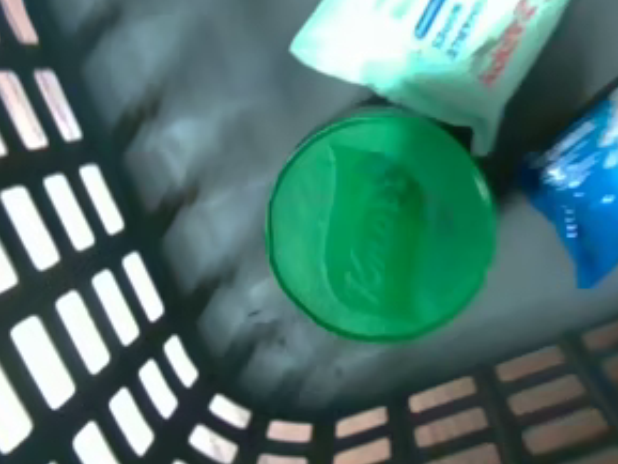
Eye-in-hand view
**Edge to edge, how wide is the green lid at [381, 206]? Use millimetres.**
roughly 65 millimetres

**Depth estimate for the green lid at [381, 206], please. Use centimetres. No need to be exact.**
roughly 19 centimetres

